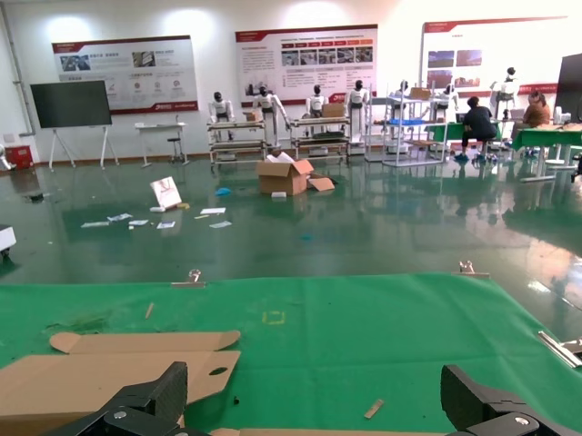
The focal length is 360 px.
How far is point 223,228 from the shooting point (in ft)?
11.659

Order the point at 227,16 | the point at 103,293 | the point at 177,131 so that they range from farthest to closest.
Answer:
the point at 177,131, the point at 227,16, the point at 103,293

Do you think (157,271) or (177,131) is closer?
(157,271)

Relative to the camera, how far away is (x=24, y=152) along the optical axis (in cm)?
647.2

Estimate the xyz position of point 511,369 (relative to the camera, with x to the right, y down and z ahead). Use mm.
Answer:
(298, 204, 481)

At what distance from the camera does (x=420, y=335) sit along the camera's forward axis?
0.562 metres

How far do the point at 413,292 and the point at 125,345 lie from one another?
0.518 metres

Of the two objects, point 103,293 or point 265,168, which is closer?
point 103,293

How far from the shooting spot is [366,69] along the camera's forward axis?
6731 mm

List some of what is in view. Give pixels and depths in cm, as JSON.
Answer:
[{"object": "scrap", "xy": [373, 410], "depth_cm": 42.7}]

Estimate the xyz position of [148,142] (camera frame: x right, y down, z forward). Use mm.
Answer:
(-2821, -1529, 6940)

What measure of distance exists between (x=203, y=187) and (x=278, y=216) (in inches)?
67.79

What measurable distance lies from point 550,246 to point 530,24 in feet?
17.353

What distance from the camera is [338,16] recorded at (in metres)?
6.421

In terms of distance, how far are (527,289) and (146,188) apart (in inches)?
186.05

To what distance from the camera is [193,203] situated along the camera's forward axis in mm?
4367

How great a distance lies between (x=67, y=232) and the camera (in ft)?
11.503

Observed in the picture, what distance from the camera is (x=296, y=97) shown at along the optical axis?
22.513 ft
